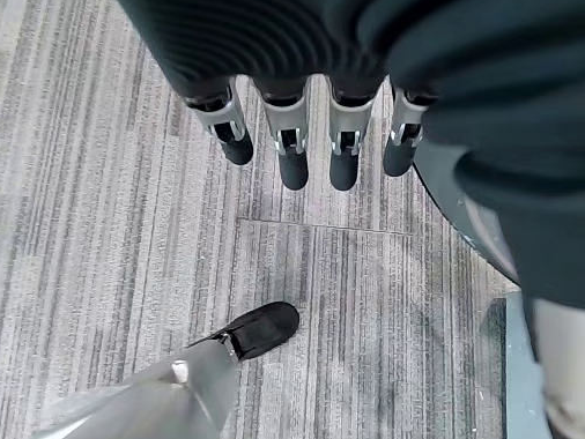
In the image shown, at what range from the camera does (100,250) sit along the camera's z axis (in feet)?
1.717

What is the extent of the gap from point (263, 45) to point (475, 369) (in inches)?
23.88

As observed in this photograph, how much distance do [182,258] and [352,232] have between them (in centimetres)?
25.7

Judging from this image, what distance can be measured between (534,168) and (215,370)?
0.332 meters

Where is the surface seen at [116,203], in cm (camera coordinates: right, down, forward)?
(-24.7, -2.0, 54.0)

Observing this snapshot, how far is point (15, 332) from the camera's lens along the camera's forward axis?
493 mm

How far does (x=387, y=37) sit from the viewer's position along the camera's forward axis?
0.201 feet

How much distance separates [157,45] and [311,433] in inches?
21.34

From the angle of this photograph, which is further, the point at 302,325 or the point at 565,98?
the point at 302,325

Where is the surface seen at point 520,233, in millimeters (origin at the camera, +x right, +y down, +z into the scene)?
(44, 3, 65)

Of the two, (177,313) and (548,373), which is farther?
(177,313)

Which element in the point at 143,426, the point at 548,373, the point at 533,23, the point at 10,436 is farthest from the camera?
the point at 10,436

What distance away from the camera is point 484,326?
1.799 ft

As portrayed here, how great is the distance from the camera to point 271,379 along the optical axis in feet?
1.660

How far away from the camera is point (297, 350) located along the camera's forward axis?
51.7cm

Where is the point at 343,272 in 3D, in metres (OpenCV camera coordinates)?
(0.080, 0.082, 0.549)

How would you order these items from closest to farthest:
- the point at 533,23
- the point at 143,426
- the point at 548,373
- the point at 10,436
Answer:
the point at 533,23, the point at 548,373, the point at 143,426, the point at 10,436

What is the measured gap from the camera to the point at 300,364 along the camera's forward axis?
0.514m

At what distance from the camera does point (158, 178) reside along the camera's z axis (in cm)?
55.4

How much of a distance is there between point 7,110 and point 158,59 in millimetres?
607

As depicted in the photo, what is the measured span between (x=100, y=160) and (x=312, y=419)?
1.581 feet

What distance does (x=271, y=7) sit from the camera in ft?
0.216
